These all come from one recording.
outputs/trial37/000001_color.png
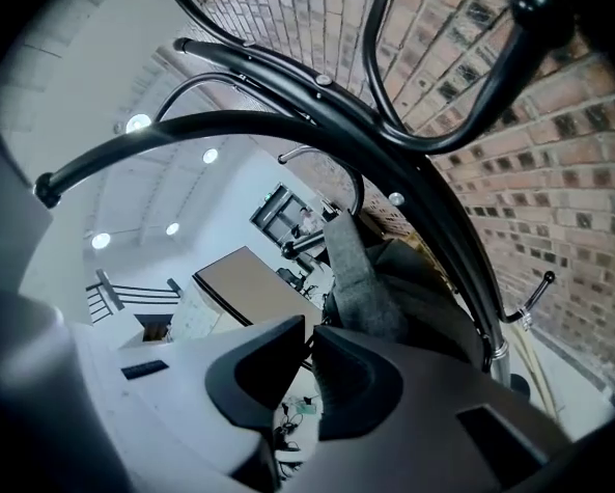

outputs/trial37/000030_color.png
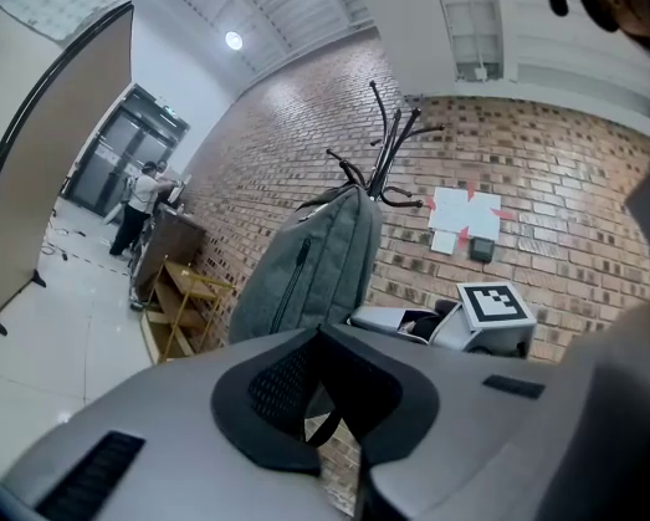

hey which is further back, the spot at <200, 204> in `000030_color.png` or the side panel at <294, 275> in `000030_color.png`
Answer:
The spot at <200, 204> in `000030_color.png`
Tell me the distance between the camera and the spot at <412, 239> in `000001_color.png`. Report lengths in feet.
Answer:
3.9 ft
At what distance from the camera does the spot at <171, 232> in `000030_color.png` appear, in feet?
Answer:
4.5 ft
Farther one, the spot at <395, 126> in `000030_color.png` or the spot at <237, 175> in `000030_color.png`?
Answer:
The spot at <237, 175> in `000030_color.png`
